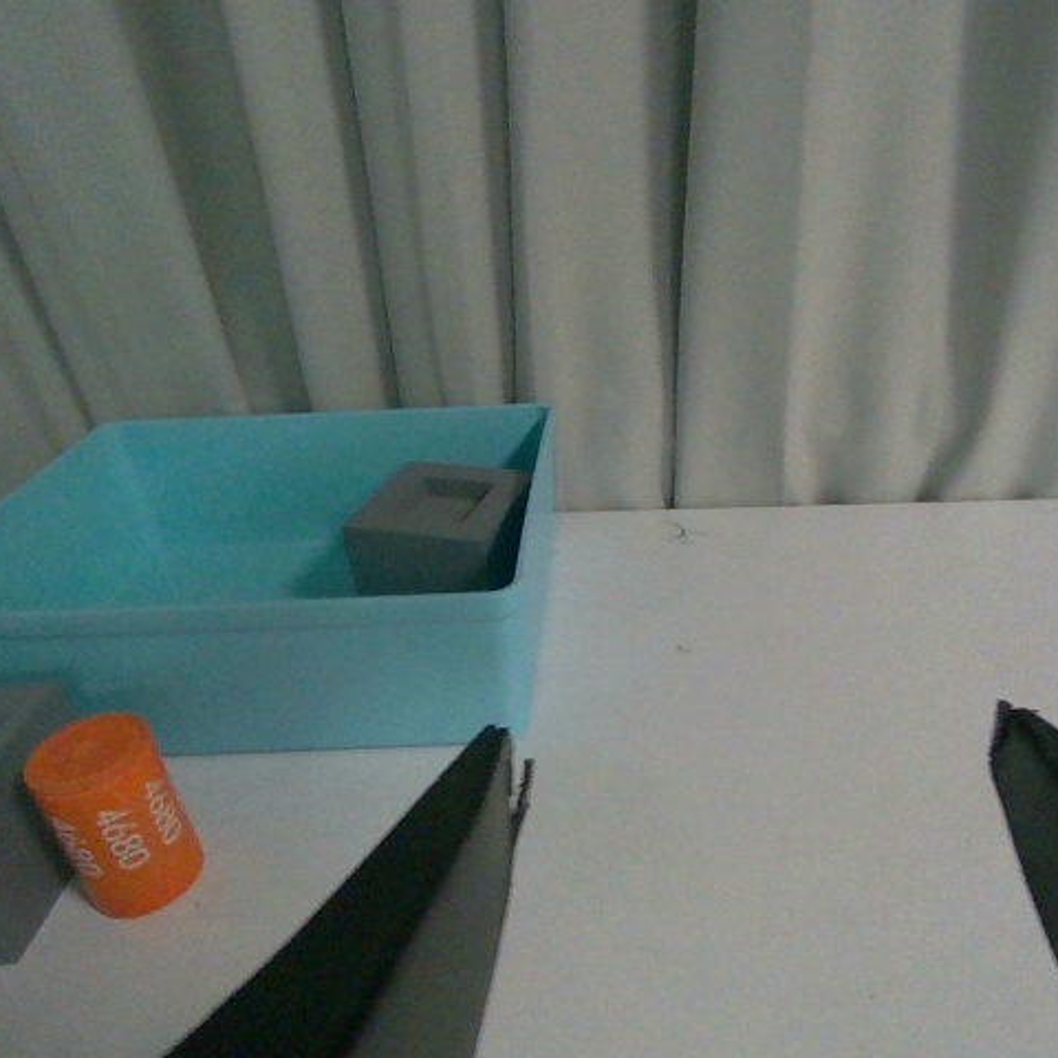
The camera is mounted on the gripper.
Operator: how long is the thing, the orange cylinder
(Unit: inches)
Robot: 3.6 inches.
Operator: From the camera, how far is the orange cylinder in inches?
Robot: 13.8 inches.
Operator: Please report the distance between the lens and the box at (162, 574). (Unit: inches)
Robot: 24.8 inches.
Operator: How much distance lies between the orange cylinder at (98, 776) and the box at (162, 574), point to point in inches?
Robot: 12.4 inches.
